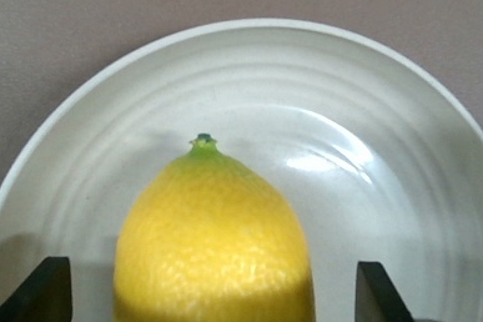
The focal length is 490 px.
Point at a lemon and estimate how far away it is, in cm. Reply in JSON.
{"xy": [215, 260], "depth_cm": 12.3}
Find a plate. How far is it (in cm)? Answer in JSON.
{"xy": [403, 196], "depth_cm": 18.4}
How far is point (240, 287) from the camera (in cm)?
12.2
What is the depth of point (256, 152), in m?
0.179
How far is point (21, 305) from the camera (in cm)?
11.9
